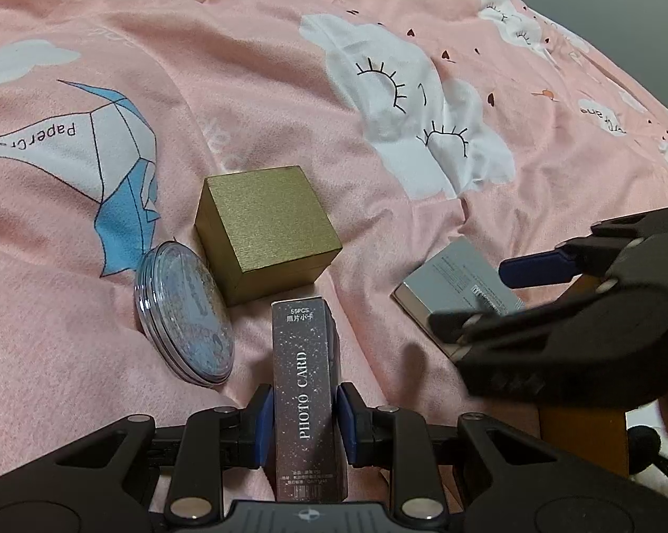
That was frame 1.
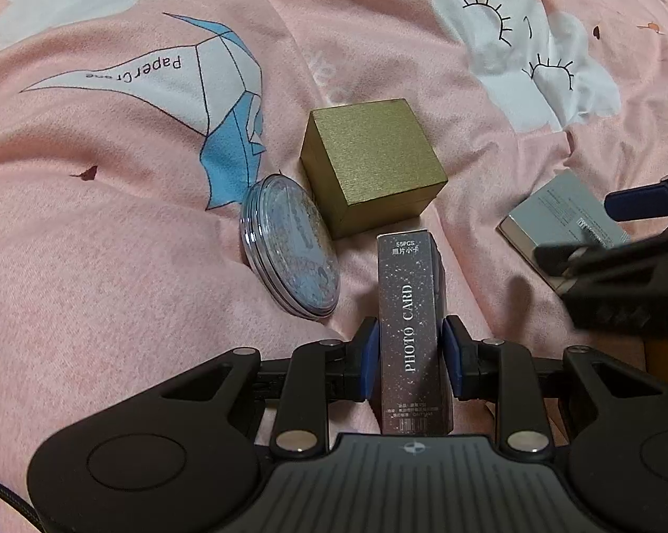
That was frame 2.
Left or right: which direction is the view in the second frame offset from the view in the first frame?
Left
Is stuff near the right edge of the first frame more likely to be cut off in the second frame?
Yes
